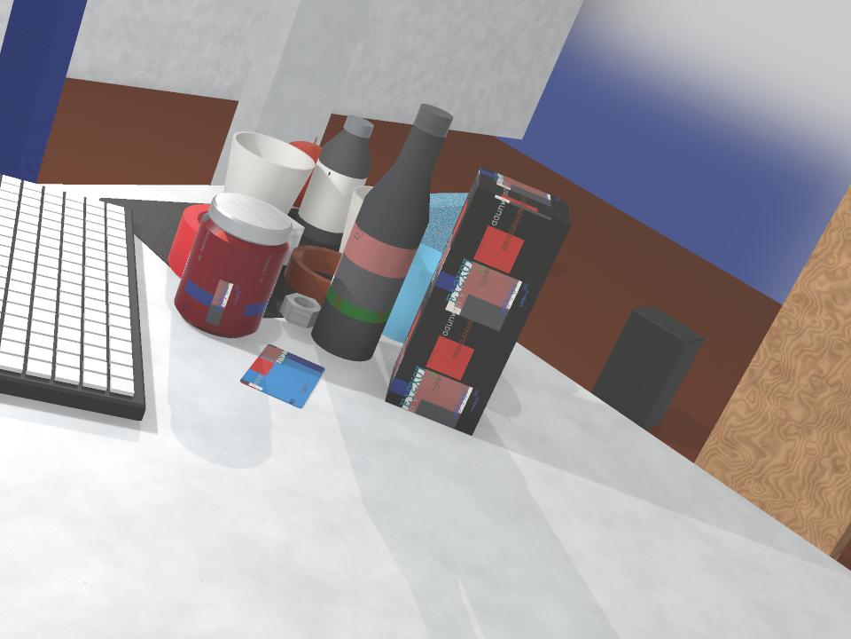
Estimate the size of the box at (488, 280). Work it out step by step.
True span ≈ 21.4 cm
Opposite edges: (429, 418), (529, 186)
Span in pixels = sqrt((529 - 429)^2 + (418 - 186)^2) = 253 px
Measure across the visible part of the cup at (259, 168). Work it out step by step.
True span ≈ 7.9 cm
Opposite edges: (230, 158), (303, 184)
Span in pixels = sqrt((303 - 230)^2 + (184 - 158)^2) = 77 px
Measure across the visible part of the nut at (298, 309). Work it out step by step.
True span ≈ 3.4 cm
Opposite edges: (282, 303), (317, 316)
Span in pixels = sqrt((317 - 282)^2 + (316 - 303)^2) = 37 px
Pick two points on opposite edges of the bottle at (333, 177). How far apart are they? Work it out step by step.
True span ≈ 4.9 cm
Opposite edges: (313, 170), (356, 186)
Span in pixels = sqrt((356 - 313)^2 + (186 - 170)^2) = 46 px
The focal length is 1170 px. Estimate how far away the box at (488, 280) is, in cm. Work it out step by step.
Depth = focal length * true span / span in pixels = 1170 * 21.4 / 253 = 99.0 cm
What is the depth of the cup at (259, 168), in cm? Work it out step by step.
Depth = focal length * true span / span in pixels = 1170 * 7.9 / 77 = 120.0 cm
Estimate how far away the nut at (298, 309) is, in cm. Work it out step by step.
Depth = focal length * true span / span in pixels = 1170 * 3.4 / 37 = 107.5 cm
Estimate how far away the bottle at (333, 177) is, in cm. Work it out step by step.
Depth = focal length * true span / span in pixels = 1170 * 4.9 / 46 = 124.6 cm
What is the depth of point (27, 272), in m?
0.916
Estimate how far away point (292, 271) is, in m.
1.135
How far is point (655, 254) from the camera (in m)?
5.349
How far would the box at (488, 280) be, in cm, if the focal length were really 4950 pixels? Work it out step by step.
Depth = focal length * true span / span in pixels = 4950 * 21.4 / 253 = 418.7 cm
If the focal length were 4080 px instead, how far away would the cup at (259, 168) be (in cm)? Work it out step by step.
Depth = focal length * true span / span in pixels = 4080 * 7.9 / 77 = 418.6 cm
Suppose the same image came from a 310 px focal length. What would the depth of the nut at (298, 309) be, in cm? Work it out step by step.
Depth = focal length * true span / span in pixels = 310 * 3.4 / 37 = 28.5 cm
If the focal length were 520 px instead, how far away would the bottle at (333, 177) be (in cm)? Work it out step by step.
Depth = focal length * true span / span in pixels = 520 * 4.9 / 46 = 55.4 cm
